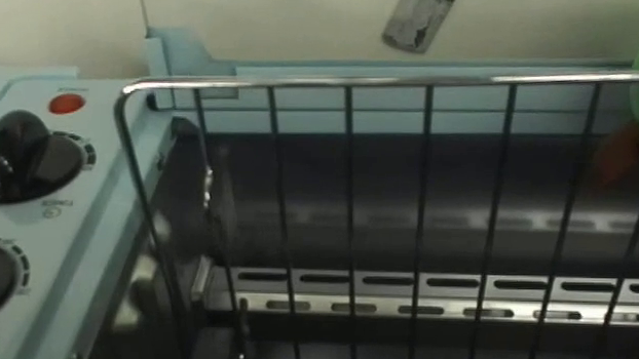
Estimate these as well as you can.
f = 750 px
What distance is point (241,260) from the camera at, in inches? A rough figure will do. Around 13 in.
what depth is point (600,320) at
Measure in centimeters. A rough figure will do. 32 cm.
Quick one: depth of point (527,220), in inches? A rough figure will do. I'd say 13 in.
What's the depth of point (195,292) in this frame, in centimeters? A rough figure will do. 31 cm from the camera.
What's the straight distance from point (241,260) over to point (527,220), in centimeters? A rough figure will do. roughly 13 cm
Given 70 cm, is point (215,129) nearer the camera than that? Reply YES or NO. YES
